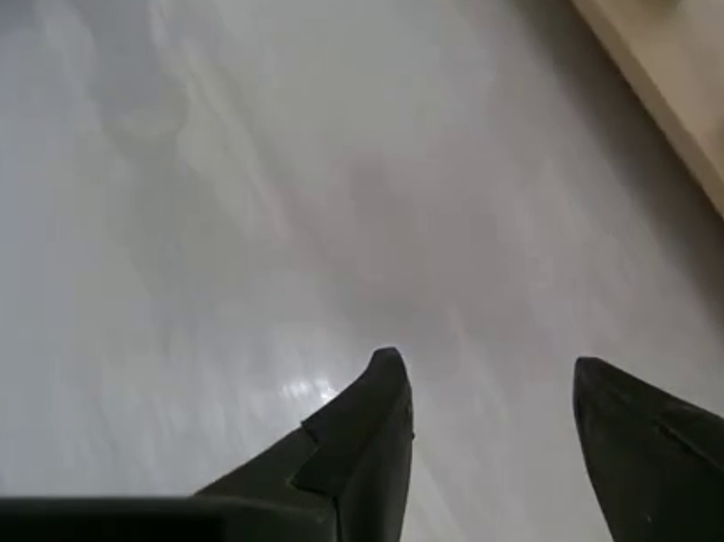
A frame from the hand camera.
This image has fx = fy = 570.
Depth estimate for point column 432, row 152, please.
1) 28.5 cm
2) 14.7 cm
1)
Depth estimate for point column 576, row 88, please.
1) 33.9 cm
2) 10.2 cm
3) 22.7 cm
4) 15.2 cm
1)
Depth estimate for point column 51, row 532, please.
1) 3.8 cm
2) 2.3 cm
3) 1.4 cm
1)
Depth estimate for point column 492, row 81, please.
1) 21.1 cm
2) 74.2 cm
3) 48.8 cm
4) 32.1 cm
4)
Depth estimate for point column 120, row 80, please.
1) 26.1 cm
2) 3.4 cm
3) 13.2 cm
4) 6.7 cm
1)
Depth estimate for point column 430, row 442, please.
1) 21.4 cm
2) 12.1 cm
1)
